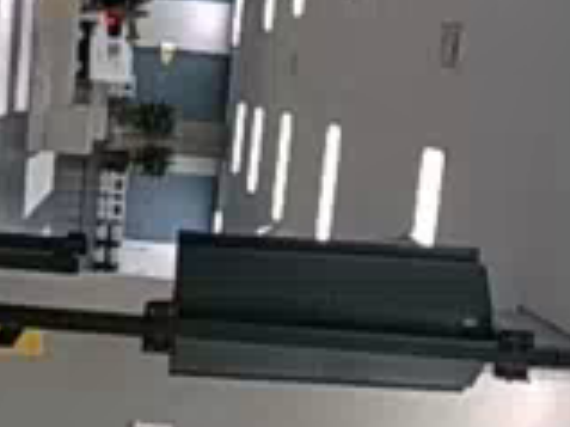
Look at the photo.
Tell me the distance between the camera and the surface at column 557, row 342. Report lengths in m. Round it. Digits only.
3.1
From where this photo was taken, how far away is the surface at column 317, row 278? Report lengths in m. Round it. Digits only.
1.8
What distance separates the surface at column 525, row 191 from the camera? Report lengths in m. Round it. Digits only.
3.6
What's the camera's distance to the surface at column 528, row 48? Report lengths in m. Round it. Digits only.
3.7
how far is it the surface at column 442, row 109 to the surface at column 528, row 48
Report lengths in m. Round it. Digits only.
1.0
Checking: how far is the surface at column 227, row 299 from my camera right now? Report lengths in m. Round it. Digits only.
1.7
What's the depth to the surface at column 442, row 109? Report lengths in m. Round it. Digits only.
4.6
